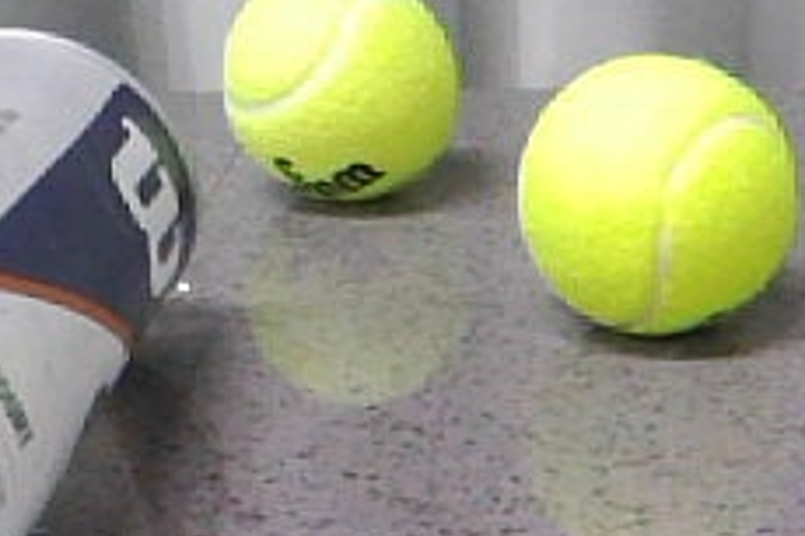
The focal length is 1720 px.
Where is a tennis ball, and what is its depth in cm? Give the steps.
Pixel: (656, 166)
Opposite edges: (559, 95), (757, 293)
Size in the image = √((757 − 559)² + (293 − 95)²) = 280 px
Physical size ≈ 6.7 cm
Distance = focal length × physical size / size in the image = 1720 × 6.7 / 280 = 41.2 cm
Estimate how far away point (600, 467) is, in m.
0.363
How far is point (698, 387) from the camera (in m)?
0.402
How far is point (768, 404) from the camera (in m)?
0.392
